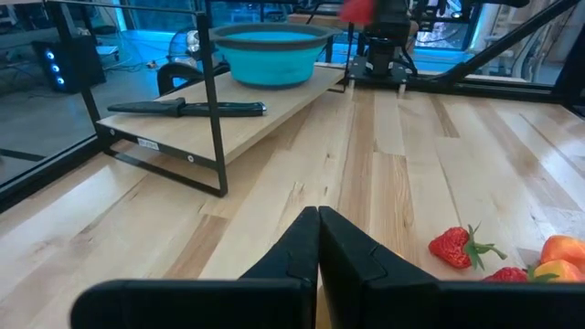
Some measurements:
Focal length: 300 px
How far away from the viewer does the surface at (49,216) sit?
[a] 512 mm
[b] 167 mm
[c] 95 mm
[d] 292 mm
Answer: d
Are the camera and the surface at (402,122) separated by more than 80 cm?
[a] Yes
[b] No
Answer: b
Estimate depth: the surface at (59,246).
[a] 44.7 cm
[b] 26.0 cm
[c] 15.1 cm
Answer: b
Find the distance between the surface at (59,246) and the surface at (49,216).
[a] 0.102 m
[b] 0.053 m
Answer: b
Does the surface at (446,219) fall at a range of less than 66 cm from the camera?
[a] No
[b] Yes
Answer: b
